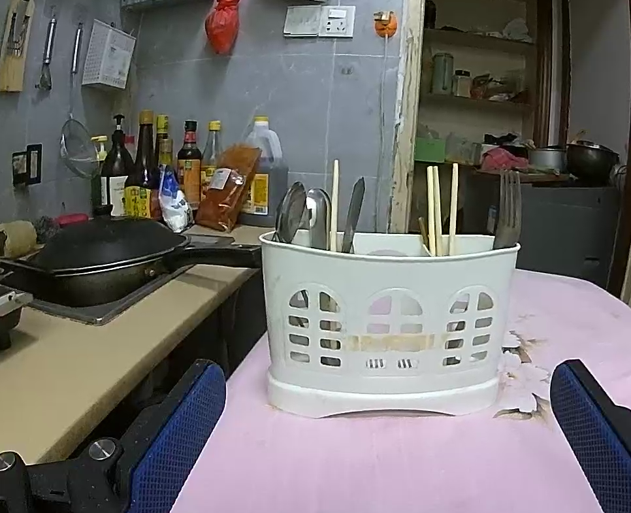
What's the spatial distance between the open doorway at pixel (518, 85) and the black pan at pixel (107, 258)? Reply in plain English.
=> Somewhere around 2.245 m.
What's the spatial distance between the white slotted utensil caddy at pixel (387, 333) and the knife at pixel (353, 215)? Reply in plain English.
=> Somewhere around 0.101 m.
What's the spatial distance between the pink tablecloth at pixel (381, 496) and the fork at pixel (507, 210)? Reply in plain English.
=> Somewhere around 0.216 m.
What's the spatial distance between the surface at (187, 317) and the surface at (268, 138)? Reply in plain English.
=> Somewhere around 0.565 m.
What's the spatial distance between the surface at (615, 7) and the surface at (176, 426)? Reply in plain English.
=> Somewhere around 1.876 m.
